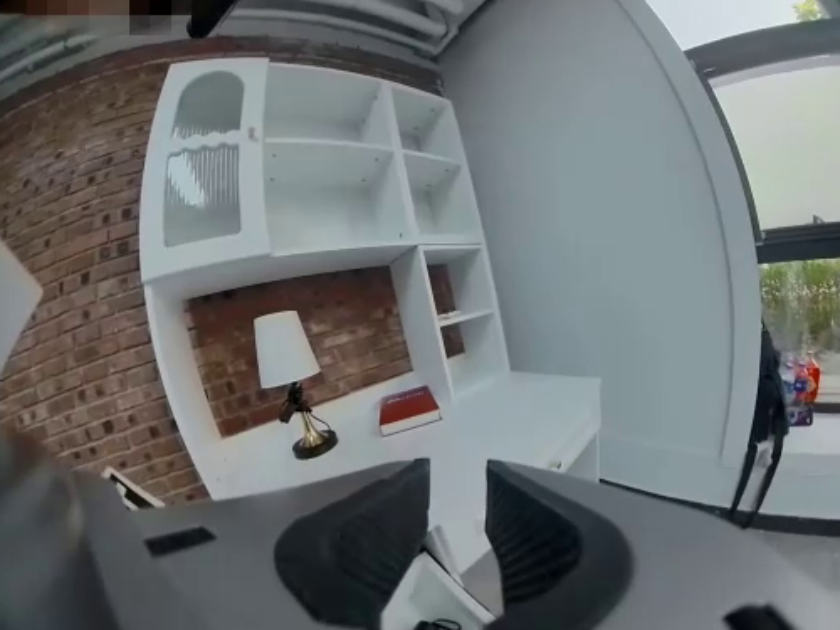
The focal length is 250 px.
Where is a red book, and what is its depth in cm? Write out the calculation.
Pixel: (414, 407)
Endpoints: (380, 417), (435, 402)
Apparent size = sqrt((435 - 380)^2 + (417 - 402)^2) = 57 px
Physical size: about 16.8 cm
Distance from the camera = focal length * physical size / apparent size = 250 * 16.8 / 57 = 73.7 cm
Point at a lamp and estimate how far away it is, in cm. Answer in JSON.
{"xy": [283, 351], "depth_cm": 55.4}
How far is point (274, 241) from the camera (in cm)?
69.0
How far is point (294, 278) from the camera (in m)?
0.794
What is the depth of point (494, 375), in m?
0.988
